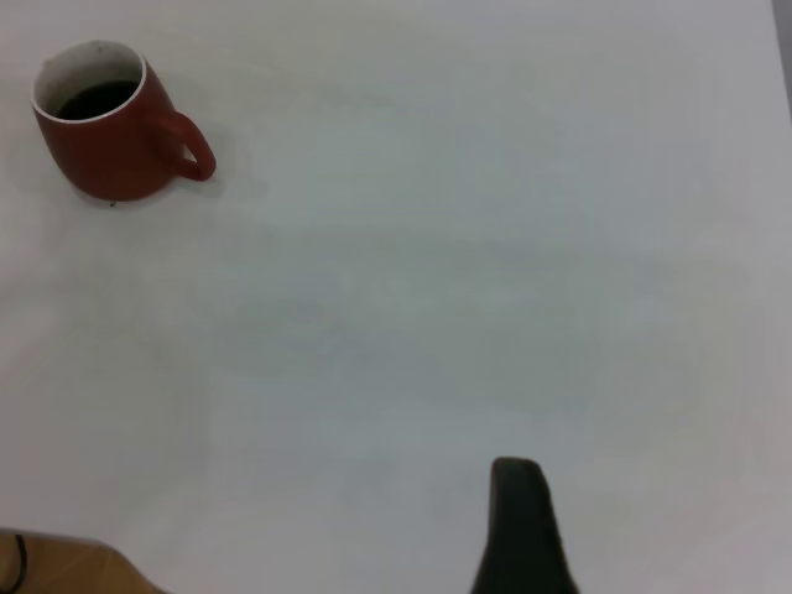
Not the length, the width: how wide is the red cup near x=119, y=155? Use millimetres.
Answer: 97 millimetres.
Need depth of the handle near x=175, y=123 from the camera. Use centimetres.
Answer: 53.4 centimetres.
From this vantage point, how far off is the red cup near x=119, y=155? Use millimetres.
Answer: 536 millimetres.
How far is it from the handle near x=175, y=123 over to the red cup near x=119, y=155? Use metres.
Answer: 0.046 metres.
